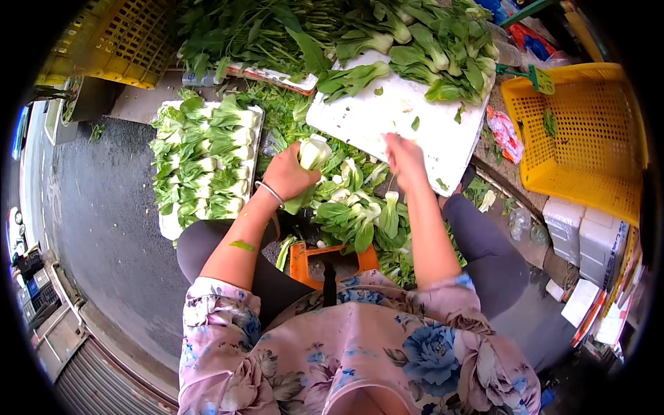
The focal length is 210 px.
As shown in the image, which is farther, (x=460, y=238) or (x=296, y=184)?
(x=460, y=238)

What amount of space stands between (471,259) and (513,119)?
55.5 centimetres

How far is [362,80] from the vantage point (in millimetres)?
384

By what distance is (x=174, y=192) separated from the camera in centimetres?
57.4

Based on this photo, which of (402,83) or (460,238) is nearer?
(402,83)

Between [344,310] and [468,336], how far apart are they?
187 mm

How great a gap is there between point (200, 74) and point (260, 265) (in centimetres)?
61.9

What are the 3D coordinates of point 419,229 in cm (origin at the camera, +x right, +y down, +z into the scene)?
(14.9, 2.1, 34.6)

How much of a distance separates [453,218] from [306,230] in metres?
0.504

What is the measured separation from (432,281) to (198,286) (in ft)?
1.227

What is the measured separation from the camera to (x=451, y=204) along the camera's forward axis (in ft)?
1.892

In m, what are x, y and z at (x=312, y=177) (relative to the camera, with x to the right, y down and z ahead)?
(-0.032, -0.063, 0.329)

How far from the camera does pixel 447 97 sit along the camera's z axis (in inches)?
16.61

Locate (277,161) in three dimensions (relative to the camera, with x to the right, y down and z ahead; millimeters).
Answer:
(-88, -87, 318)

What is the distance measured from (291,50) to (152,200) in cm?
84.9

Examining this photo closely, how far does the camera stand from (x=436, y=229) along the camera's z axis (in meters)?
0.331

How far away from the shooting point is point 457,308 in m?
0.239

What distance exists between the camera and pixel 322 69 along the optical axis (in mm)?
388

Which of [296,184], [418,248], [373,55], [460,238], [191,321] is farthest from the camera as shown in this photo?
[460,238]

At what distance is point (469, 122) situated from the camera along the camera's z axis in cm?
47.5

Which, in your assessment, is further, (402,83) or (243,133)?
(243,133)

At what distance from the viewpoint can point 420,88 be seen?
45.2 centimetres

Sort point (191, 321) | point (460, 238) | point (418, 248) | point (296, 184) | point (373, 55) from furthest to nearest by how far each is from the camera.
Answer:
point (460, 238), point (373, 55), point (418, 248), point (296, 184), point (191, 321)
